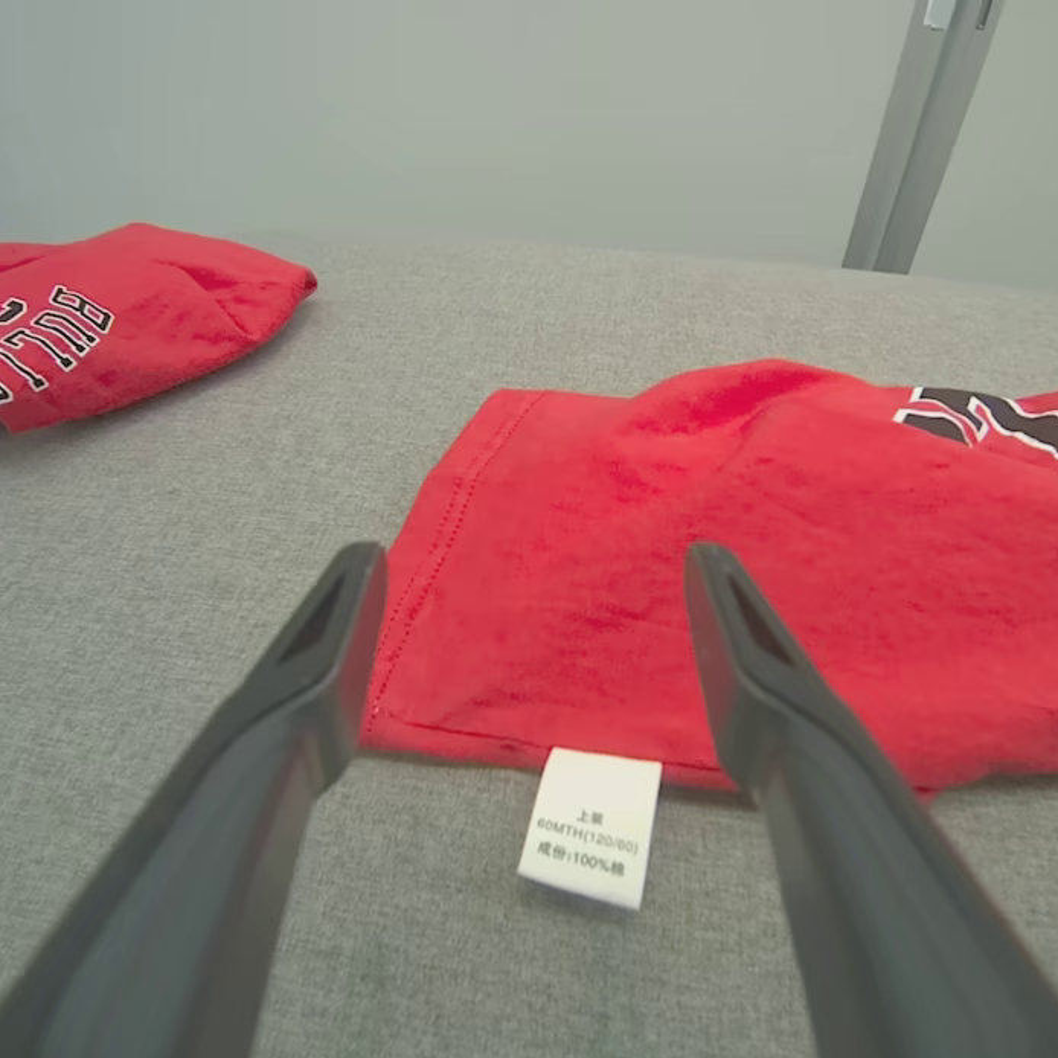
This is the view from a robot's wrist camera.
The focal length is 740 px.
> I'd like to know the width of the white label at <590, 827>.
roughly 1.0 in
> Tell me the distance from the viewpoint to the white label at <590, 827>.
roughly 6.3 in
